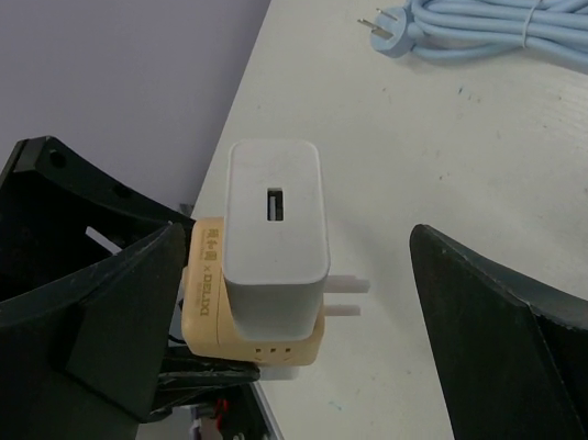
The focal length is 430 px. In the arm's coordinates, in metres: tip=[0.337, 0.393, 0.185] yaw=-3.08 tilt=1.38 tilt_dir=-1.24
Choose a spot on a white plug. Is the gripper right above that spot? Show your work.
White plug: at (276, 221)
Going straight down, the gripper lands at: (543, 277)
Offset right in the picture ≈ 0.012 m (as if seen from straight overhead; perspective puts the point's pixel left of the landing spot)
Offset up in the picture ≈ -0.001 m
Picture right, in the arm's axes = (cos(yaw), sin(yaw)) = (cos(-3.08), sin(-3.08)) = (-0.998, -0.062)
Picture up, in the arm's axes = (-sin(yaw), cos(yaw)) = (0.062, -0.998)
Move = offset right * picture right + offset up * picture up = 0.012 * (-0.998, -0.062) + (-0.001) * (0.062, -0.998) = (-0.012, 0.000) m
Target = tip + move = (0.337, 0.393) + (-0.012, 0.000) = (0.325, 0.393) m
Distance to move = sqrt((-0.012)^2 + 0.000^2) = 0.012 m
Lined up (within 0.02 m)? 0.012 < 0.02, so yes
